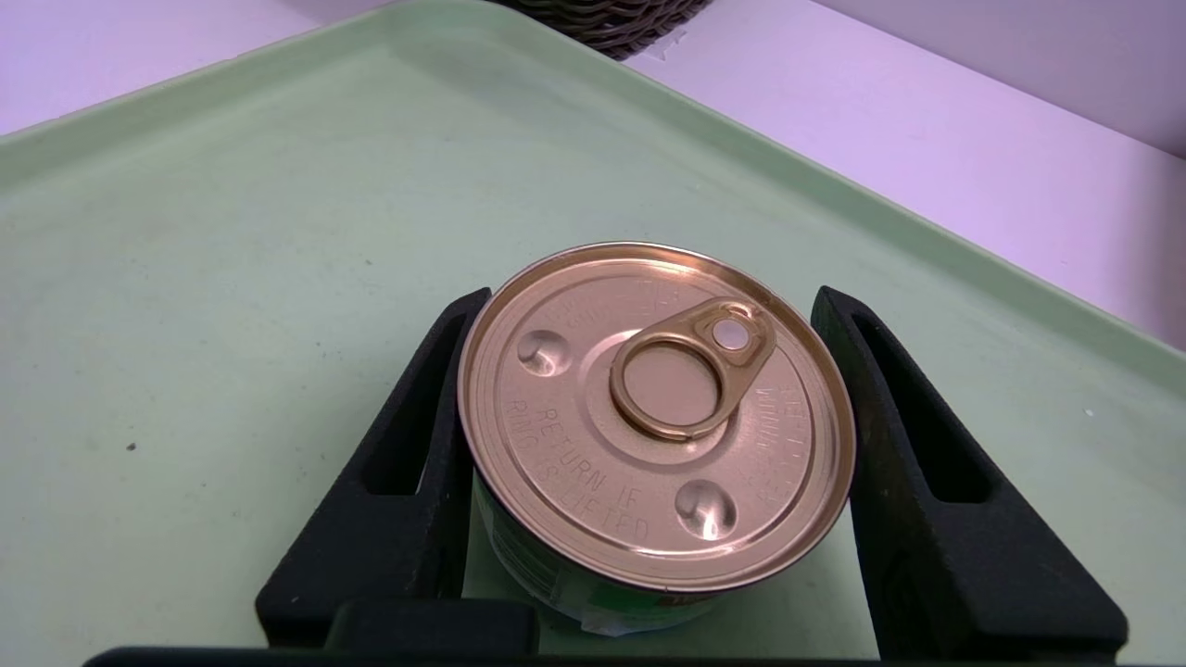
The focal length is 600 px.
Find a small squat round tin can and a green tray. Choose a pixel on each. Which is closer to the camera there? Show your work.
Small squat round tin can: at (652, 396), depth ≈ 9.1 cm
Green tray: at (257, 214), depth ≈ 16.0 cm
Depths: 9.1 < 16.0
Closer: small squat round tin can
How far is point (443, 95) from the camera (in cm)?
20.6
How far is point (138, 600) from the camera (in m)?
0.101
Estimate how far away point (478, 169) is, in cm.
18.5
